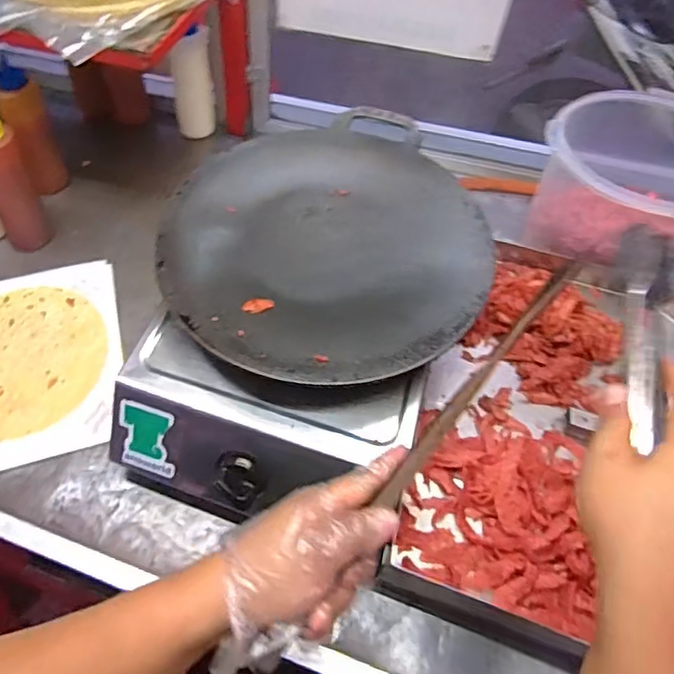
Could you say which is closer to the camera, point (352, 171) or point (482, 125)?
point (352, 171)

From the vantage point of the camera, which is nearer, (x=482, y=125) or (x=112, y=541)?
(x=112, y=541)

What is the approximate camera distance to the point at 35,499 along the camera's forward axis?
0.569 m

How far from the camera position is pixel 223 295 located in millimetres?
537

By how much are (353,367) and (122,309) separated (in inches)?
14.69

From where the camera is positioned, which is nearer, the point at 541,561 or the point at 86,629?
the point at 86,629

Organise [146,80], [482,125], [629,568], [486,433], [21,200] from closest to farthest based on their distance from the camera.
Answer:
[629,568] → [486,433] → [21,200] → [146,80] → [482,125]

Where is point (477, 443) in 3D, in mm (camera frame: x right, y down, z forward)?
(136, 101, 595)

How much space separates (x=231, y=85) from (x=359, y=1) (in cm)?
24.6

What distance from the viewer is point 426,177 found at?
2.026ft

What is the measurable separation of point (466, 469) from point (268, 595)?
0.272 metres

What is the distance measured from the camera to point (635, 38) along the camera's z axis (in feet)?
5.707

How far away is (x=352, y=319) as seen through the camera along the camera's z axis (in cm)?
52.4

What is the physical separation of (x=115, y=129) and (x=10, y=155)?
344 mm

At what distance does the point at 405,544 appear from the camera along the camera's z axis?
0.548 m

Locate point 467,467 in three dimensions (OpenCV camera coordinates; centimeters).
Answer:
(12.0, 12.1, 57.4)

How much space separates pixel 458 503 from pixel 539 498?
71 millimetres

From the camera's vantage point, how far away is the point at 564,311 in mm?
671

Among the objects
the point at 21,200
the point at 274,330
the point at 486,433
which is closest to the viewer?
the point at 274,330

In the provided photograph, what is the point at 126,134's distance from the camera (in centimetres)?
93.3

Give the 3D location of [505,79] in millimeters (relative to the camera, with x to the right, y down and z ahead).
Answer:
(664, -1027, 2216)

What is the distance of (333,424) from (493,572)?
183mm

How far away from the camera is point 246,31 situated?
0.783 metres
